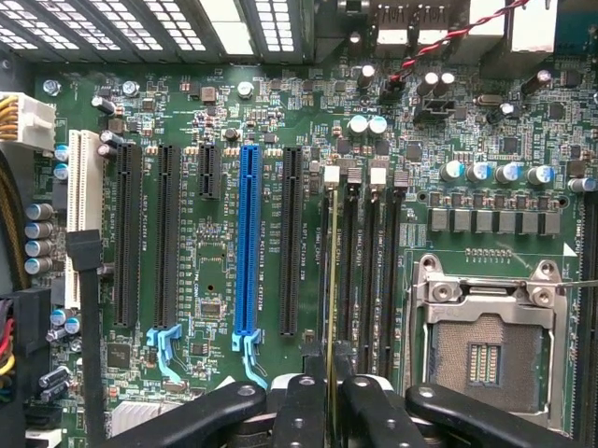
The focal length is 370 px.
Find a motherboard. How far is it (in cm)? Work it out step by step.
Location: (281, 209)
Endpoints: (38, 242), (583, 241)
Span in pixels = sqrt((583 - 38)^2 + (242 - 241)^2) = 545 px
True span: about 26.9 cm
Depth = focal length * true span / span in pixels = 370 * 26.9 / 545 = 18.3 cm
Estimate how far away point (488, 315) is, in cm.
17.4
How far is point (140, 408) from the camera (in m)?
0.182
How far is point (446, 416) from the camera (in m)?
0.091
